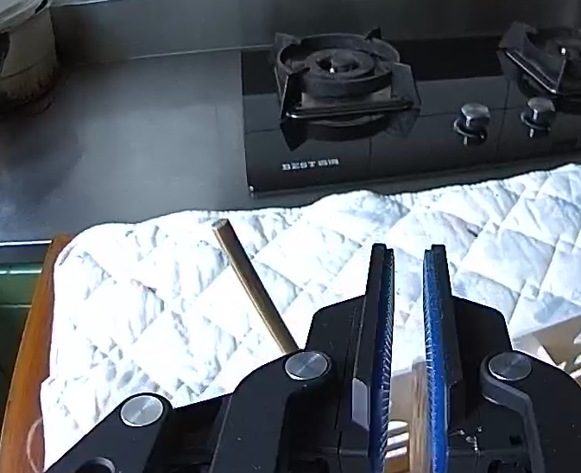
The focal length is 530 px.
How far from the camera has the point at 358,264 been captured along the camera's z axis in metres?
0.50

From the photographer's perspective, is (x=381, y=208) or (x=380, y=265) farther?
(x=381, y=208)

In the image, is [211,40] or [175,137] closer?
[175,137]

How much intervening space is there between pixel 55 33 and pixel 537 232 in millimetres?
893

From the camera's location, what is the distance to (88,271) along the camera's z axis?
1.661 ft

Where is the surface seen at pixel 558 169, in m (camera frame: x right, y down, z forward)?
(0.328, -0.076, 0.595)

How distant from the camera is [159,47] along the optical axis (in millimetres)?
949

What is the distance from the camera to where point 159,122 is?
2.516ft

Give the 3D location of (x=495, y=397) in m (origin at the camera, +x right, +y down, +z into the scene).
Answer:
(0.030, 0.026, 0.077)

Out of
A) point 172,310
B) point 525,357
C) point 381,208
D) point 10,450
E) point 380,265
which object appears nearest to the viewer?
point 525,357

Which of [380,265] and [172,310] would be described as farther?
[172,310]

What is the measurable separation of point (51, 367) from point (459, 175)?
0.51 meters

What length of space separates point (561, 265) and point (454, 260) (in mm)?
107

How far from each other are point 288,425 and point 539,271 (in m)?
0.46

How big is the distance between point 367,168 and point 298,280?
0.23 metres

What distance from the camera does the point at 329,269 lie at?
49.8cm

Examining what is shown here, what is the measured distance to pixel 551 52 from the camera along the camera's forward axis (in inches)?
30.83

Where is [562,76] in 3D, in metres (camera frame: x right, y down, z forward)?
(0.431, -0.248, 0.742)

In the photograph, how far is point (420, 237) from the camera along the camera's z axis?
20.28 inches

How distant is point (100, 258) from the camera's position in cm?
52.5

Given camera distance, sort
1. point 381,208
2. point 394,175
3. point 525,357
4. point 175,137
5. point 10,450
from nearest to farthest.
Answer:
point 525,357 < point 10,450 < point 381,208 < point 394,175 < point 175,137

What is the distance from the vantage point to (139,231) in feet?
1.80

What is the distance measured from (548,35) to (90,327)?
2.912 ft
